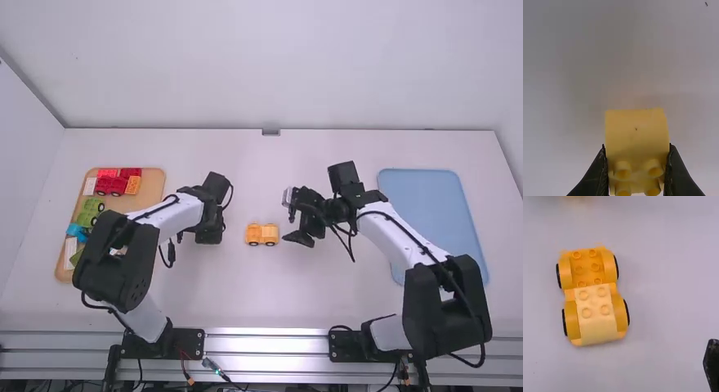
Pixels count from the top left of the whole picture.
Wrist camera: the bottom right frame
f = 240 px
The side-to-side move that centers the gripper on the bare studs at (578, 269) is 1.0 cm left.
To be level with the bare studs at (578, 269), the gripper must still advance 14.2 cm.
